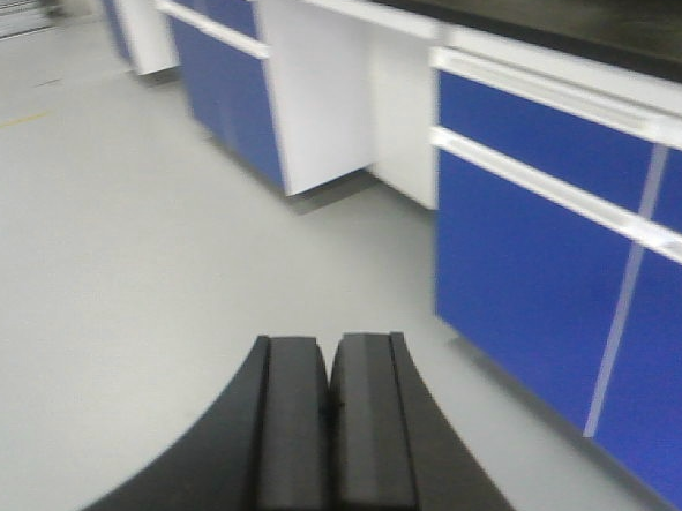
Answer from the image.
### At what distance from the camera does the spot at (140,330) appear?
1.42m from the camera.

### What distance separates the spot at (177,47) from the spot at (383,273)?
approx 1.10m

### Which is the far one, the spot at (173,242) or the spot at (156,335)?
The spot at (173,242) is further away.

### Determine whether the spot at (383,273) or the spot at (4,210) is closer to the camera.
The spot at (383,273).

